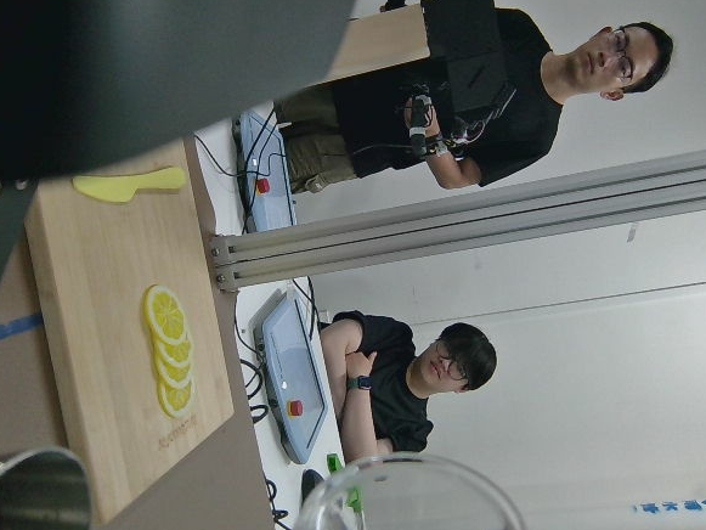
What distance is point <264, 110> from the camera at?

roughly 128.2 cm

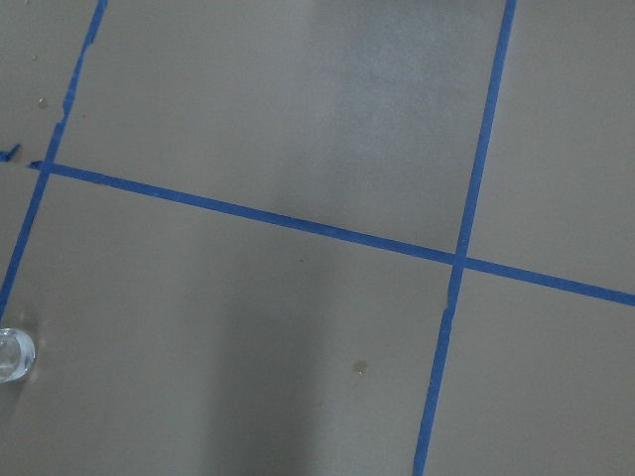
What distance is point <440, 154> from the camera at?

roughly 43.2 cm

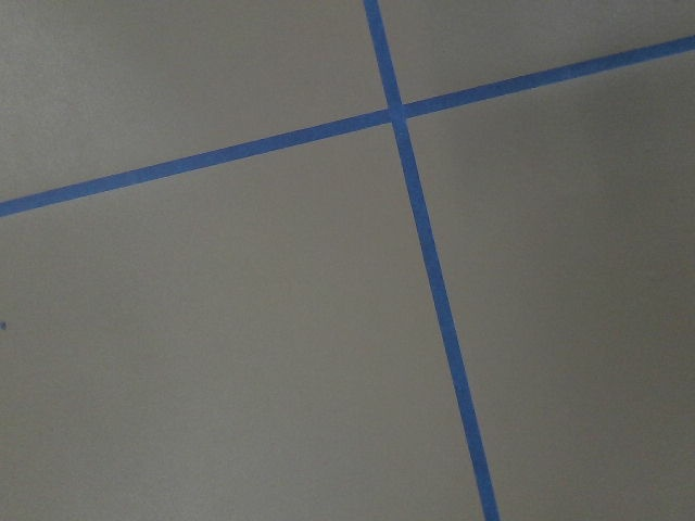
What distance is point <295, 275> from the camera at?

roughly 35.2 cm

